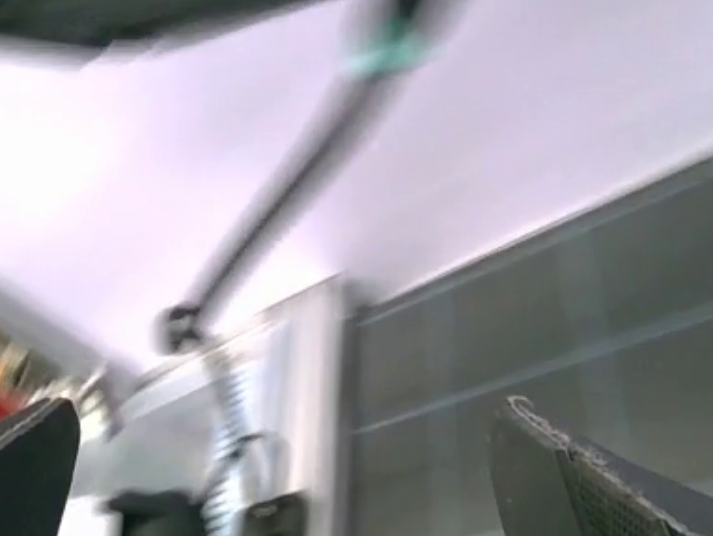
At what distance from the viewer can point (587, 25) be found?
1.616 feet

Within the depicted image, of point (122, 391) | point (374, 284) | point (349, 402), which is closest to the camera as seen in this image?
point (349, 402)

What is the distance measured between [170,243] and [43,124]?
0.489ft

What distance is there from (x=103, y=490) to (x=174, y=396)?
4.71 inches

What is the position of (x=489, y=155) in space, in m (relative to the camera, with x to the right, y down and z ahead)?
(0.099, -0.083, 0.566)

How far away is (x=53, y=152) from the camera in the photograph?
0.581m

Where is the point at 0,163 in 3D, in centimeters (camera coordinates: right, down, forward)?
(-29.5, -8.7, 59.0)

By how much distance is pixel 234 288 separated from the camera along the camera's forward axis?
69.3 centimetres

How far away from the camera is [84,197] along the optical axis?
614 mm

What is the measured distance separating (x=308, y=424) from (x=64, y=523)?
23.1 cm

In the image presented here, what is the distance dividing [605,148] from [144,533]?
16.07 inches

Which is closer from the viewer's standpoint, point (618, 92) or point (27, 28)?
point (27, 28)

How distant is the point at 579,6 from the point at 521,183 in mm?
138

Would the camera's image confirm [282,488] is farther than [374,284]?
No

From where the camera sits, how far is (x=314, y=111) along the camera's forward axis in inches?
21.51

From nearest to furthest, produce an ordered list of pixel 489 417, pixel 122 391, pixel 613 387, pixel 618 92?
pixel 613 387, pixel 489 417, pixel 618 92, pixel 122 391

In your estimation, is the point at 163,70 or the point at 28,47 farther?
the point at 163,70

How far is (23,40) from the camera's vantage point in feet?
0.455

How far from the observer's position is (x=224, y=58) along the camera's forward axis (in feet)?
1.698

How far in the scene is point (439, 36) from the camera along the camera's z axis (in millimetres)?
502

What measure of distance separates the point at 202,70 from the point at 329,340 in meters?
0.240

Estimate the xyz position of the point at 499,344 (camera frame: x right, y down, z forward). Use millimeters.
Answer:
(97, 53, 509)

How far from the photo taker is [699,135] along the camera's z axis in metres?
0.508
